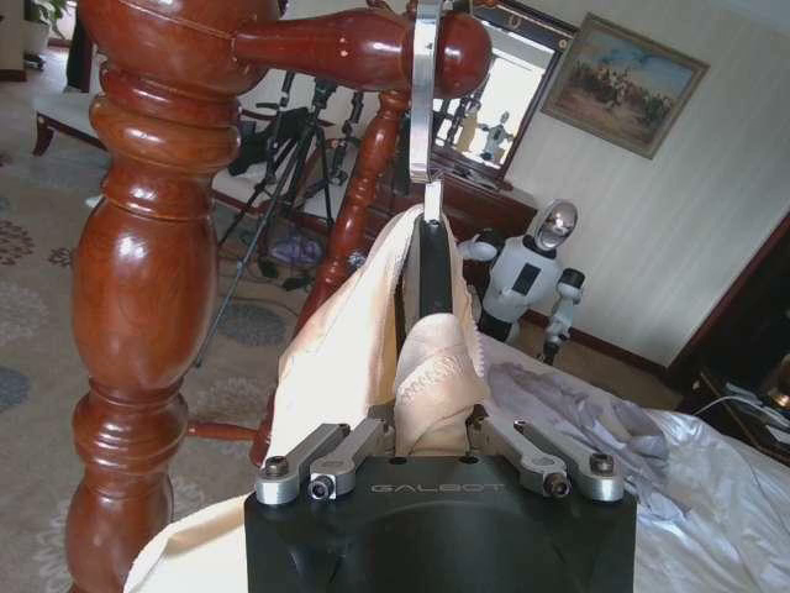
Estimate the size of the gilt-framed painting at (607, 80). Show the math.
Real size ≈ 80.1 cm
Edges: (564, 61), (679, 112)
Size in pixels = √((679 − 564)² + (112 − 61)²) = 126 px
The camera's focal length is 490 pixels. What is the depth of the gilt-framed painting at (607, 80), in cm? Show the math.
Depth = focal length × real size / size in pixels = 490 × 80.1 / 126 = 311.5 cm
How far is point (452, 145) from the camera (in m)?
3.34
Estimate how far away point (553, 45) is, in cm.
299.6
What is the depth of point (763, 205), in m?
3.21
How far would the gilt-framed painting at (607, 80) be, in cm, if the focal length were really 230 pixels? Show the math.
Depth = focal length × real size / size in pixels = 230 × 80.1 / 126 = 146.2 cm
